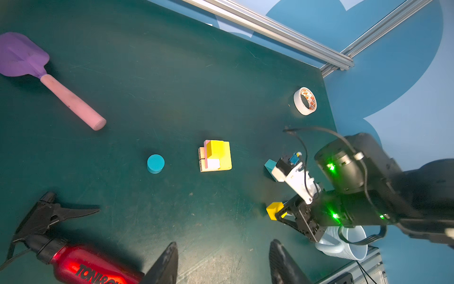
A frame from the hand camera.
Question: How wide is the yellow cube at (x=215, y=146) from the gripper's point of view?
Answer: 3.8 cm

Question: Estimate the real-world distance between the yellow cube at (x=215, y=146) and the white mug at (x=331, y=246).
Answer: 39.8 cm

Question: How far away from the viewer does the white mug sit?
Answer: 42.1 cm

